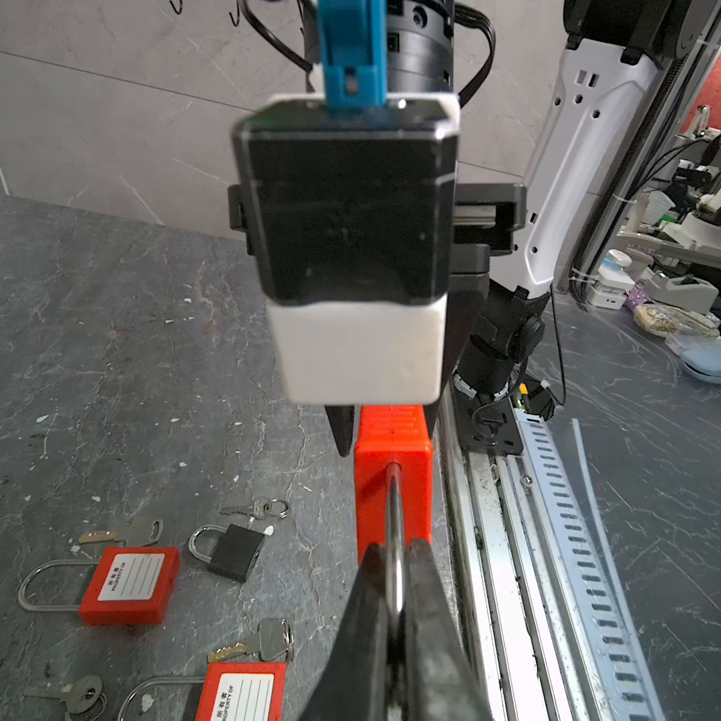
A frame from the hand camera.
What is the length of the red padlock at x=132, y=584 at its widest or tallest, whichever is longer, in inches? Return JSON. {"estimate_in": 3.8}
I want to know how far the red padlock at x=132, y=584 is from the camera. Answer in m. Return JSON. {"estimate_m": 0.259}
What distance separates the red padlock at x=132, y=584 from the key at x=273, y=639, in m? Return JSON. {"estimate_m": 0.096}
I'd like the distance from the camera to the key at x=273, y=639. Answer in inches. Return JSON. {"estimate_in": 10.6}
